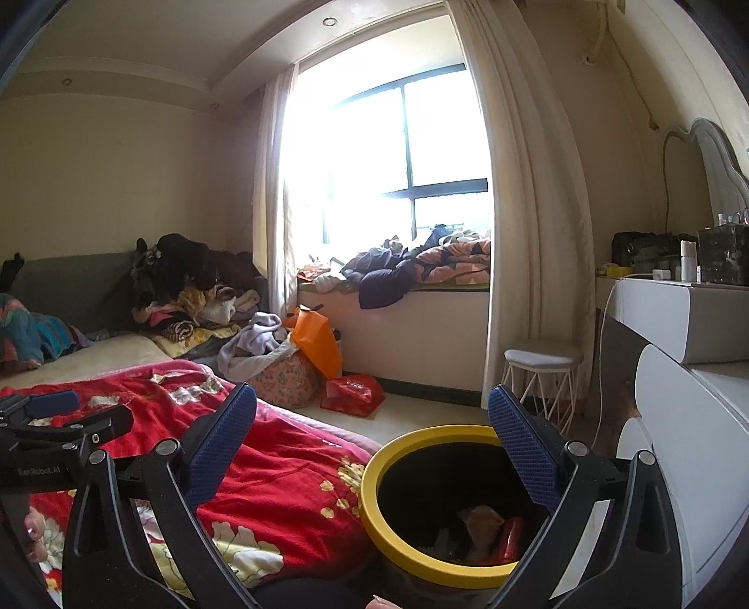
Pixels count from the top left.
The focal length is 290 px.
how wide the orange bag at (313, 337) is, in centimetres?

roughly 21.9 cm

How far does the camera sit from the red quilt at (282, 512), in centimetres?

roughly 25.2 cm

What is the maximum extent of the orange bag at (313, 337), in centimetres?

roughly 39.5 cm

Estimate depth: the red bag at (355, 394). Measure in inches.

roughly 60.7 in

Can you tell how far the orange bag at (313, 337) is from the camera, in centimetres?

roughly 162.1 cm

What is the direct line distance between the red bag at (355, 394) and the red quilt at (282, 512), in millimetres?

roughly 1313 mm

